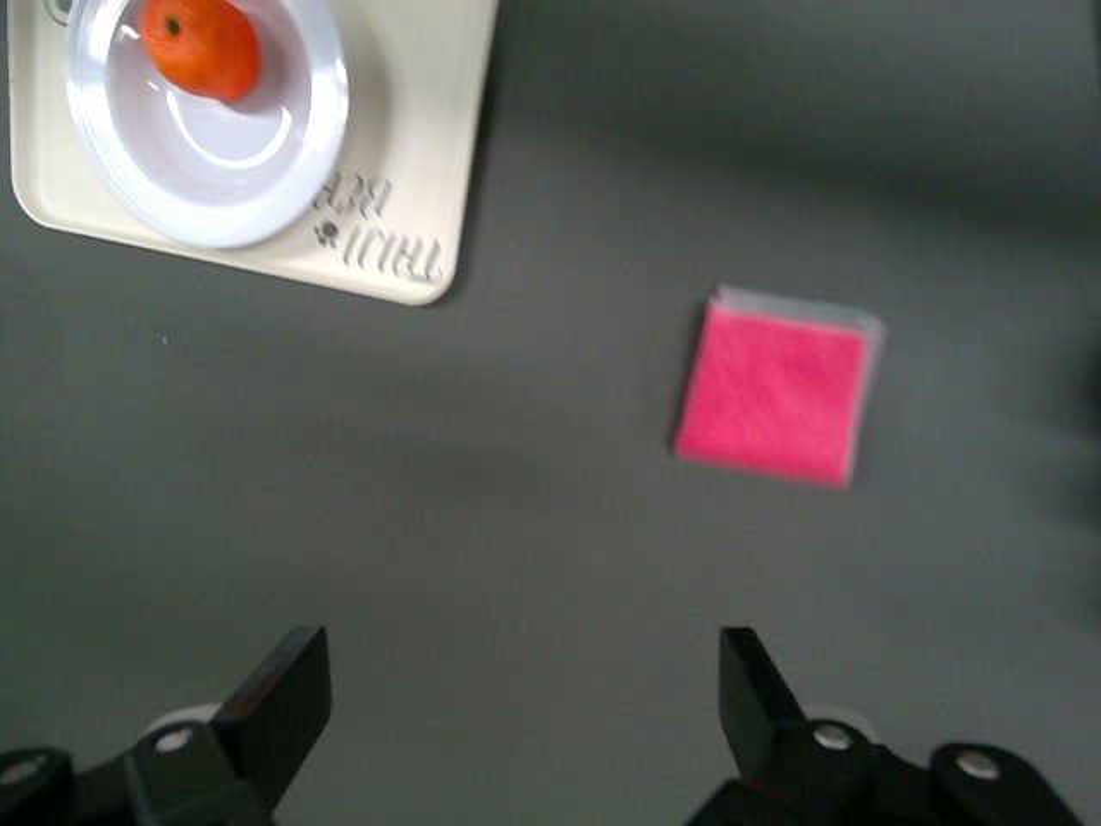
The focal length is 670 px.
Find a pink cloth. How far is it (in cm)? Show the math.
Position in the image: (781, 374)
Edges: (759, 473), (797, 301)
Size in the image = √((797 − 759)² + (473 − 301)²) = 176 px
Physical size ≈ 12.3 cm
Depth = focal length × physical size ÷ size in the image = 670 × 12.3 ÷ 176 = 46.8 cm
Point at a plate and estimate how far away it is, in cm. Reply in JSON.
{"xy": [215, 172], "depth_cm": 52.0}
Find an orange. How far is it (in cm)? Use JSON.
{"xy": [200, 43], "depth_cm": 44.7}
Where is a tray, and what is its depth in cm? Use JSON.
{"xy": [381, 233], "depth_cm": 50.6}
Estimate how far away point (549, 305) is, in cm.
49.6
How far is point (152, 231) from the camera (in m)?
0.540
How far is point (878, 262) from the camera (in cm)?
45.3
